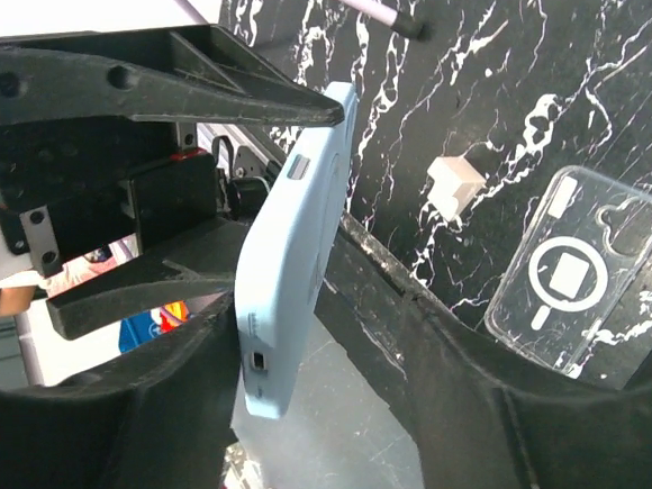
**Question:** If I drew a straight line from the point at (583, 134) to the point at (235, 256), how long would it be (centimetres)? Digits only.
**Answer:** 25.7

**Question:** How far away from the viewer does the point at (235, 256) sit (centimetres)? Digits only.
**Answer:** 21.9

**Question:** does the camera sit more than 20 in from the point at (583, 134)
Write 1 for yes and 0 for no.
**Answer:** 0

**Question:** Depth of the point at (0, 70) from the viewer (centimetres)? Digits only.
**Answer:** 13.2

